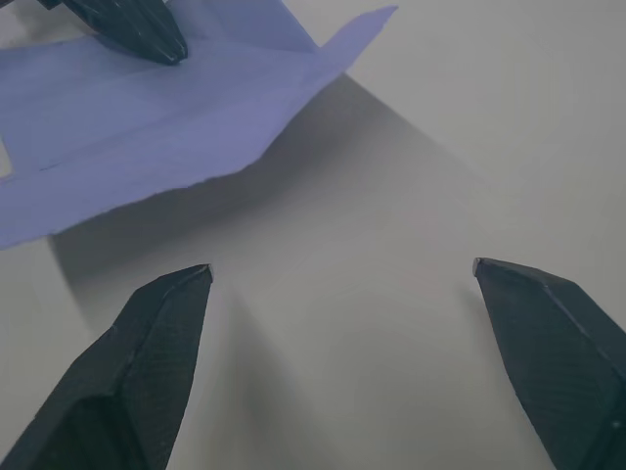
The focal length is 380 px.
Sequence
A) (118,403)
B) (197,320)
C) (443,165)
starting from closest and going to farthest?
(118,403)
(197,320)
(443,165)

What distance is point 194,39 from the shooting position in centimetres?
20.1

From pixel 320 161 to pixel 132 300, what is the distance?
3.53 inches

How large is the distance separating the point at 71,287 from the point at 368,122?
0.121 metres

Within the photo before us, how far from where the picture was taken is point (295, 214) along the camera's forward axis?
5.17 inches

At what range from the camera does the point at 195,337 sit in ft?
0.287

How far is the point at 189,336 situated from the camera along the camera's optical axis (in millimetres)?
84

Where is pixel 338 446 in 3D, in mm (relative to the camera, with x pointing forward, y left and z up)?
(92, -6, -52)

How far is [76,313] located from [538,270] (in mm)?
126

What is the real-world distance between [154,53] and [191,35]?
2.7 centimetres

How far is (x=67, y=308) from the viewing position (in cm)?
11.6

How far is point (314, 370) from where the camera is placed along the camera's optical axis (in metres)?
0.103

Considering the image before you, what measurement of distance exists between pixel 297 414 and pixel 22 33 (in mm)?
247

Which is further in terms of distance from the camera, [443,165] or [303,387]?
[443,165]

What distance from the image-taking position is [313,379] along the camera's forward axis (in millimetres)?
102

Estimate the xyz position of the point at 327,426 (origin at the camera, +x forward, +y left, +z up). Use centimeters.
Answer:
(9.5, -0.3, -4.8)

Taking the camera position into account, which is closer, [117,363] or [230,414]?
[117,363]

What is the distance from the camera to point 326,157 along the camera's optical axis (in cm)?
14.5

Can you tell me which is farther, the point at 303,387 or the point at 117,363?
the point at 303,387

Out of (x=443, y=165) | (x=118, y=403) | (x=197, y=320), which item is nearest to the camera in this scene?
(x=118, y=403)

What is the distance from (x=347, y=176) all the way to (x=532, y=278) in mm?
78

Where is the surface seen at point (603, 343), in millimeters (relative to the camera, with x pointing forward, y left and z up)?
(61, -47, -18)

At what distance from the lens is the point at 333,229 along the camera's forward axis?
129 millimetres
